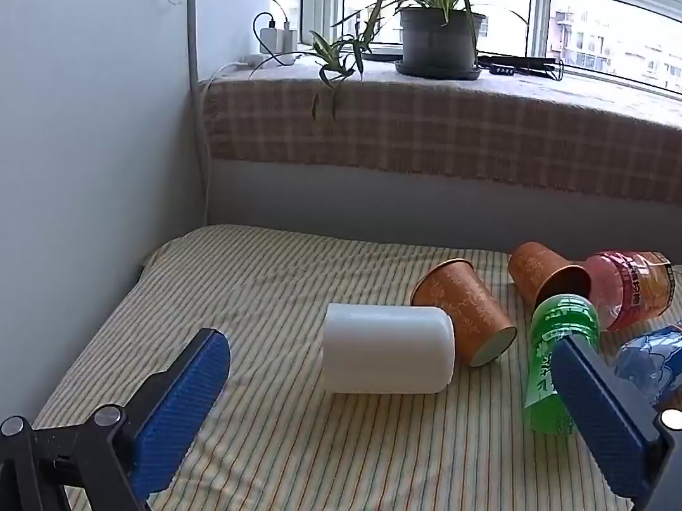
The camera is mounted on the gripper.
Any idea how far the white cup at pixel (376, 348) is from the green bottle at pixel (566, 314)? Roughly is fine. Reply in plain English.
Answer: The Euclidean distance from the white cup at pixel (376, 348) to the green bottle at pixel (566, 314) measures 6 inches.
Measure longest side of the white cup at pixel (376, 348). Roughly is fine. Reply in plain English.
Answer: Taking its longest dimension, the white cup at pixel (376, 348) measures about 4 inches.
